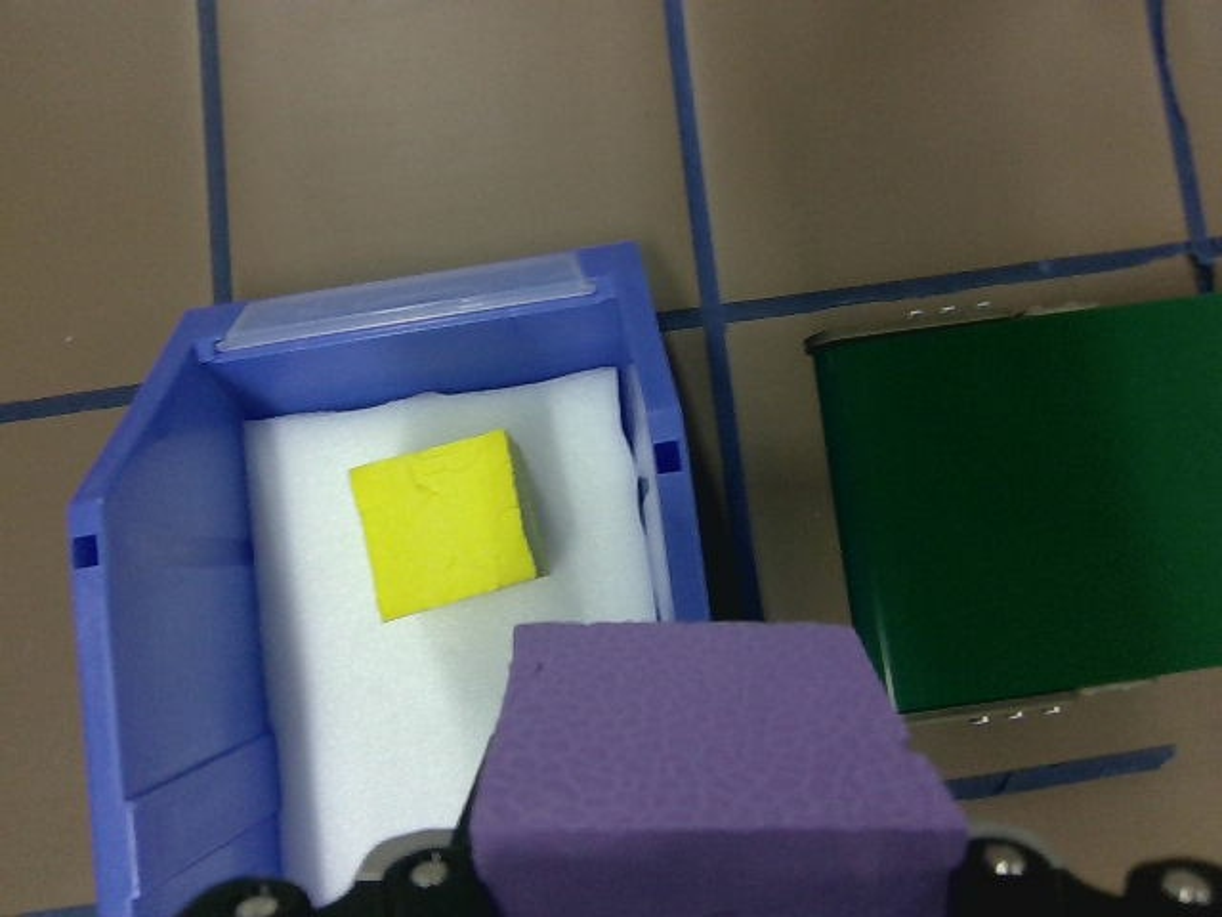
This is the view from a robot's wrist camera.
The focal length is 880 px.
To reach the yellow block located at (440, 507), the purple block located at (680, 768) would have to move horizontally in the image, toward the left.
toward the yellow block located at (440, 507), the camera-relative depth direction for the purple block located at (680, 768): farther
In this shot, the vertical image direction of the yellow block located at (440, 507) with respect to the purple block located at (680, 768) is up.
